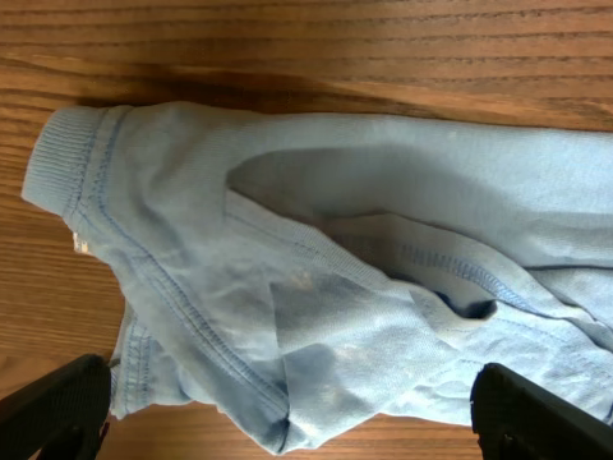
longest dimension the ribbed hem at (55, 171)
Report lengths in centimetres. 4.0 cm
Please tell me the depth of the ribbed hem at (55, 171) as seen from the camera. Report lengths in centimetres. 14.9 cm
